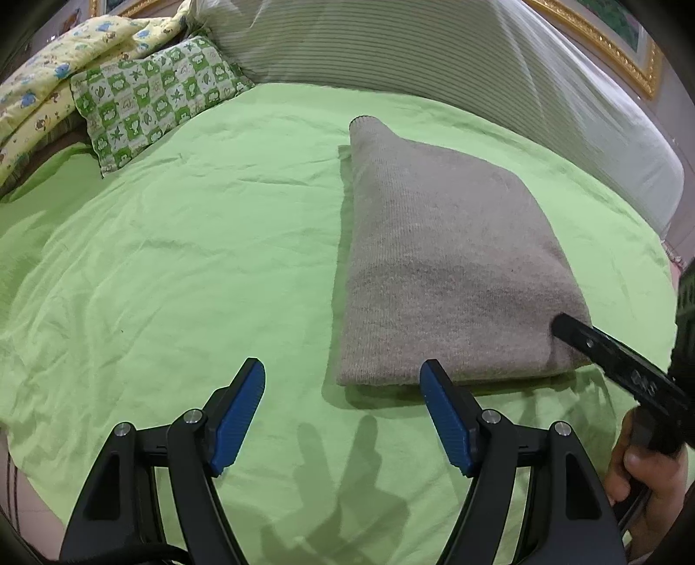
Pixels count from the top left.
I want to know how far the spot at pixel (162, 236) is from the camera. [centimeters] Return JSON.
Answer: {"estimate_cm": 22.1}
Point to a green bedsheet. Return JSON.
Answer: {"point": [174, 261]}
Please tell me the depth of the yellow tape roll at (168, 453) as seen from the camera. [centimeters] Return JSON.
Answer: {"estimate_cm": null}
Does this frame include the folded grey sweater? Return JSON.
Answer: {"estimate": true}
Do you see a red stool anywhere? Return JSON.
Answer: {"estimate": false}
